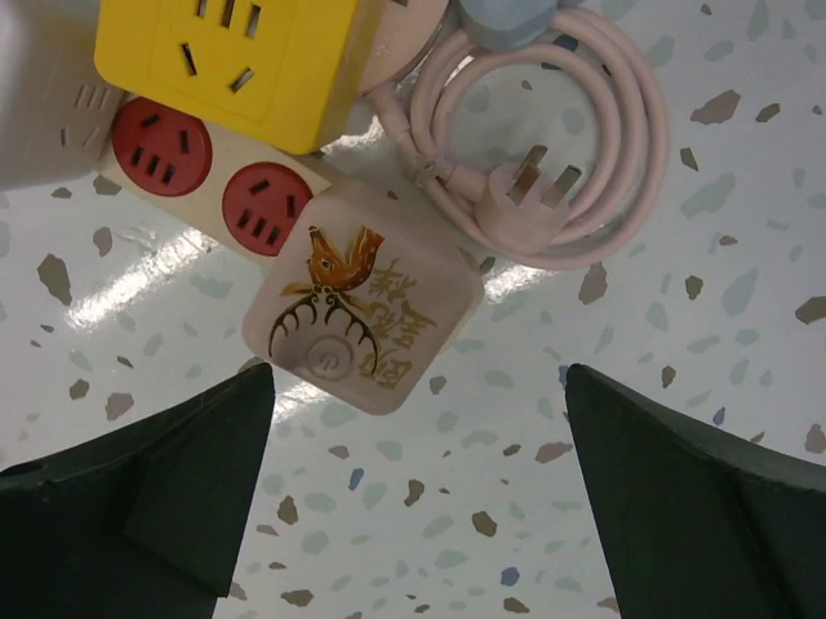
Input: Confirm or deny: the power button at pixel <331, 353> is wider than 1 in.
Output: No
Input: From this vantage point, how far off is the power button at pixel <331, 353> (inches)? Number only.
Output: 6.0
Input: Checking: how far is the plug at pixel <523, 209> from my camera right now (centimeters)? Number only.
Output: 19.9
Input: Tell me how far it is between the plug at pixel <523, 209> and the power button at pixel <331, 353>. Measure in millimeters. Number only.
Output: 97
